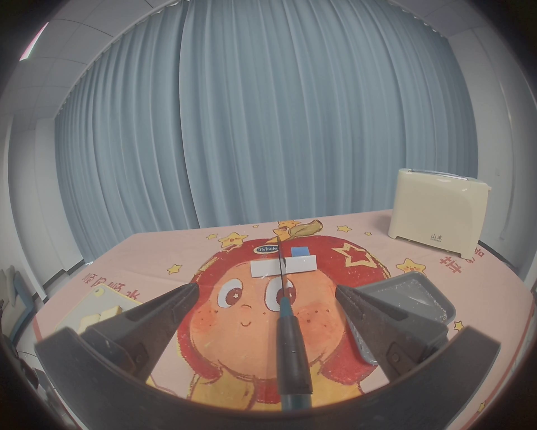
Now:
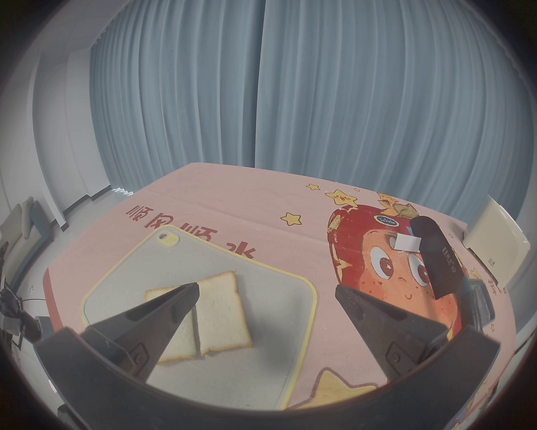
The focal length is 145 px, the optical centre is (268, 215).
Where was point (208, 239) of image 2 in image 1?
[119, 290]
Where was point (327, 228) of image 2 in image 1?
[197, 271]
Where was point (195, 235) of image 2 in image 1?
[113, 288]
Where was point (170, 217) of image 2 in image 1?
[105, 279]
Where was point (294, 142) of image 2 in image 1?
[226, 194]
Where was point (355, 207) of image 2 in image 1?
[239, 245]
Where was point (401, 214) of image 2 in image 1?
[294, 235]
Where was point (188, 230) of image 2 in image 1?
[111, 286]
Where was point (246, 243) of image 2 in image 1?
[136, 290]
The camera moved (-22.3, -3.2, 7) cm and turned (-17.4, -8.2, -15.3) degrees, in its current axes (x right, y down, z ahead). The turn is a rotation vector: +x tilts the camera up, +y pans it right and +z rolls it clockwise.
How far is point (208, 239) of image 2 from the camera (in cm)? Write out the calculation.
In image 1: (119, 290)
Lens distortion: too large to triangulate
Depth by eye ≈ 20.5 cm
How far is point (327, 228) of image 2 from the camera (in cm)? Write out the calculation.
In image 1: (197, 271)
Lens distortion: too large to triangulate
Depth by eye ≈ 24.1 cm
